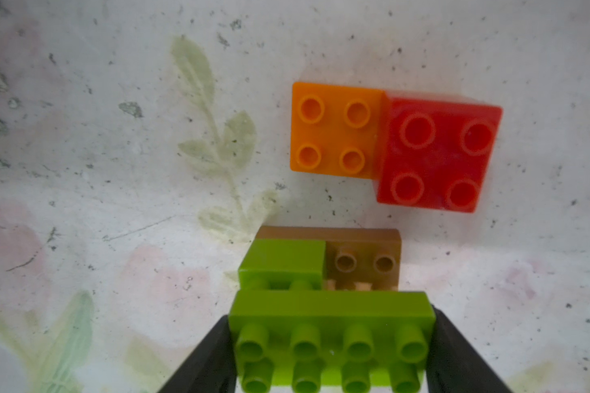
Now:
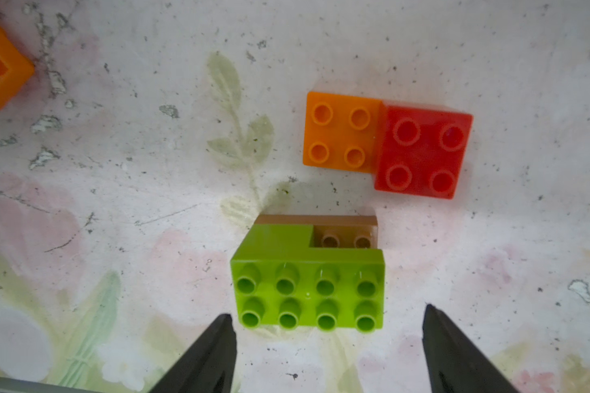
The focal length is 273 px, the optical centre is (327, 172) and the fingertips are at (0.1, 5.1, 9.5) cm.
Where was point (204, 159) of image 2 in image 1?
[176, 165]
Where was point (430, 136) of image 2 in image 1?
[448, 136]
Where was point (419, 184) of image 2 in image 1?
[433, 197]
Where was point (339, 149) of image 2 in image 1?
[333, 151]
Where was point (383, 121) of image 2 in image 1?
[386, 117]
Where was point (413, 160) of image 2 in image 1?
[426, 166]
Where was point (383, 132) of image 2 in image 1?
[386, 131]
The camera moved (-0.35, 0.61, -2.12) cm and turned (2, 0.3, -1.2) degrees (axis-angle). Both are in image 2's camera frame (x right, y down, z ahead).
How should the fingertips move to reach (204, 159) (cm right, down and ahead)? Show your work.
Match in image 1: (176, 165)
Lens distortion: small
With the camera's turn undone = (176, 165) rotated by (-2, -0.3, 1.2) degrees = (174, 171)
Shift in x = 174 − 204 = -30 px
Pixels from centre = 174 − 327 = -153 px
Depth = (focal length × move right − pixels from centre × move ahead) ÷ shift = (273 × (-0.35) − (-153) × (-2.12)) ÷ (-30) = (-95.55 − 324.36) ÷ (-30) = -419.91 ÷ (-30) = 14.0 cm
Right of the camera = (x − centre x) × depth ÷ focal length = (204 − 327) × 14.0 ÷ 273 = -6.3 cm
Down from the camera = (y − centre y) × depth ÷ focal length = (159 − 172) × 14.0 ÷ 273 = -0.7 cm
From the fingertips = (right, down, depth) − fingertips = (-6.3, -0.7, 14.0) − (0.1, 5.1, 9.5) = (-6.4, -5.8, 4.5) cm
Between the fingers? no
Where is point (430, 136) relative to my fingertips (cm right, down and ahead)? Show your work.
Match in image 1: (448, 136)
Lens distortion: small
With the camera's turn undone = (448, 136) rotated by (-2, -0.3, 1.2) degrees = (446, 148)
Shift in x = 446 − 430 = 16 px
Pixels from centre = 446 − 327 = 119 px
Depth = (focal length × move right − pixels from centre × move ahead) ÷ shift = (273 × (-0.35) − 119 × (-2.12)) ÷ 16 = (-95.55 − (-252.28)) ÷ 16 = 156.73 ÷ 16 = 9.8 cm
Right of the camera = (x − centre x) × depth ÷ focal length = (430 − 327) × 9.8 ÷ 273 = 3.7 cm
Down from the camera = (y − centre y) × depth ÷ focal length = (136 − 172) × 9.8 ÷ 273 = -1.3 cm
From the fingertips = (right, down, depth) − fingertips = (3.7, -1.3, 9.8) − (0.1, 5.1, 9.5) = (3.6, -6.4, 0.3) cm
Between the fingers? no
